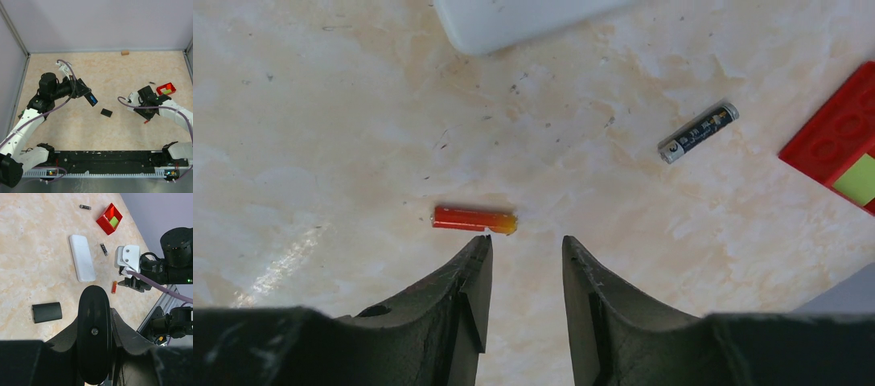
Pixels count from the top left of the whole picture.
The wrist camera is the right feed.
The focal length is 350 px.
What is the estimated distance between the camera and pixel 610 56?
0.154m

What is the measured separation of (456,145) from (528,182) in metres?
0.042

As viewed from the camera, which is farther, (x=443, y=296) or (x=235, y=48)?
(x=235, y=48)

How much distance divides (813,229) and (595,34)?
248 mm

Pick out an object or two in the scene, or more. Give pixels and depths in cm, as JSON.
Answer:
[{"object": "dark cylindrical battery", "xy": [699, 133], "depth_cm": 17.9}, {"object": "small red-orange cylindrical battery", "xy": [476, 219], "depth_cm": 18.2}]

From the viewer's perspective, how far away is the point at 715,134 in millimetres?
192

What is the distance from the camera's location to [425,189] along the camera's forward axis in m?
0.169

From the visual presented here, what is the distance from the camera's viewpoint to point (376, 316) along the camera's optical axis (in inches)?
2.65

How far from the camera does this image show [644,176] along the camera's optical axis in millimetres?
197

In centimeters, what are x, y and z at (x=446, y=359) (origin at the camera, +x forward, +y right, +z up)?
(7.0, -1.8, -3.3)

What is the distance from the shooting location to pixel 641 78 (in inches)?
6.42

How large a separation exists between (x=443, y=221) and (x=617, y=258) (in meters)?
0.120

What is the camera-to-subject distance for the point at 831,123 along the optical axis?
192mm

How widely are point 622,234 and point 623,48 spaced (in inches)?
4.46

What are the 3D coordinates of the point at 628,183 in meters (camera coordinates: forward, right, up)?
(0.198, 0.054, 0.007)

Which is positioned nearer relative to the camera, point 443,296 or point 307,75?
point 443,296

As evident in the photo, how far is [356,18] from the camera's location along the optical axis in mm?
124

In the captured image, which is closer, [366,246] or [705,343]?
[705,343]
